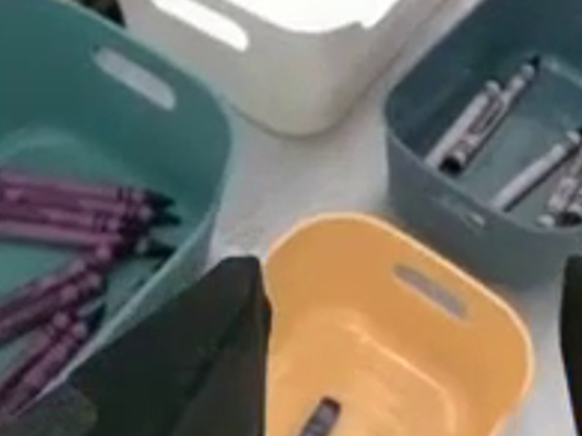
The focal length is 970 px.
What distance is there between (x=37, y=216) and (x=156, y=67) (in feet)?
0.30

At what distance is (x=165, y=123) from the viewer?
1.371ft

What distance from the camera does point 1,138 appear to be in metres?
0.46

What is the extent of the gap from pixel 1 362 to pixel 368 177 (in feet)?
0.61

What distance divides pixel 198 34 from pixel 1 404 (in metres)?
0.18

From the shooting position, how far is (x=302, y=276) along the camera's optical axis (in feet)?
1.27

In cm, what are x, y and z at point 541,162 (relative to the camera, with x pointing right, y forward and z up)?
(12.1, 46.0, 2.7)

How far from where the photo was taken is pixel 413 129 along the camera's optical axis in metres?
0.45

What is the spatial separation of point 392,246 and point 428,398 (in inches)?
2.63

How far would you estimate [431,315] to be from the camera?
1.246 ft

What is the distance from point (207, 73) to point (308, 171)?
2.69 inches

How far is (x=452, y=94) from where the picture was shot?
0.47 meters

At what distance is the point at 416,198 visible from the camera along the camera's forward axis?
1.379ft

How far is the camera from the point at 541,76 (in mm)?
497

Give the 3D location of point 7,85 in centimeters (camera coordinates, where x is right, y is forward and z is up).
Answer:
(-12.8, 44.0, 6.1)

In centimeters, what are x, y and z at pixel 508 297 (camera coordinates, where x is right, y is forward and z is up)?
(9.8, 43.3, -3.5)

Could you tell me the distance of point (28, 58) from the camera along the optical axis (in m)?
0.43

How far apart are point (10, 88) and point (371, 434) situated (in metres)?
0.22
